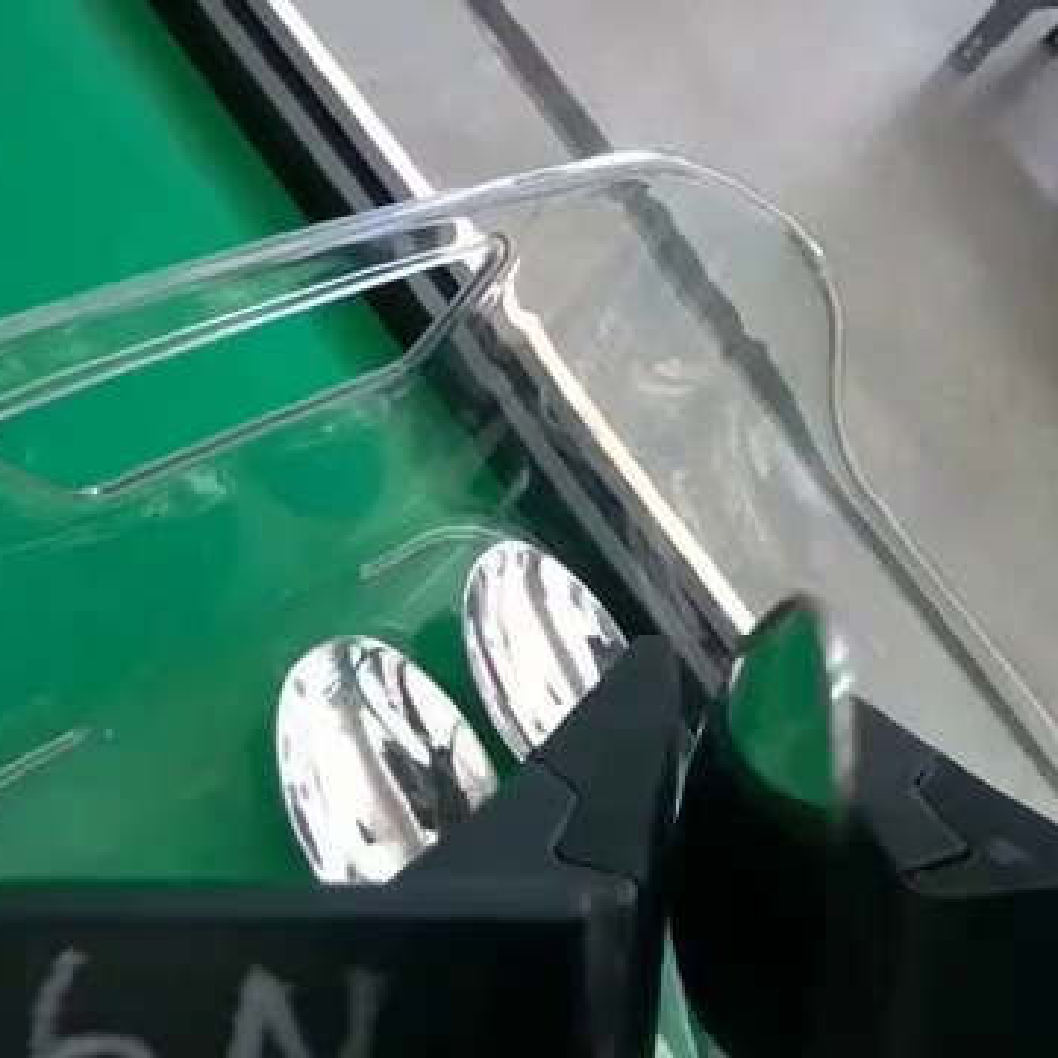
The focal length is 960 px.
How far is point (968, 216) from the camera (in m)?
2.156
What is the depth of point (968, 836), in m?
0.063
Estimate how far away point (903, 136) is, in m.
2.173
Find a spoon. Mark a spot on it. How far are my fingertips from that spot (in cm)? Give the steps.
Where the fingertips would meet: pixel (724, 682), depth ~ 10.9 cm
Spoon: pixel (386, 774), depth ~ 17.9 cm
Forward = object depth - fingertip depth = 17.9 - 10.9 = 7.0 cm
Right of the fingertips ~ -5.7 cm
Down from the fingertips ~ 2.9 cm
Straight-line distance = sqrt(forward**2 + right**2 + down**2) = sqrt(7.0**2 + (-5.7)**2 + 2.9**2) = 9.5 cm
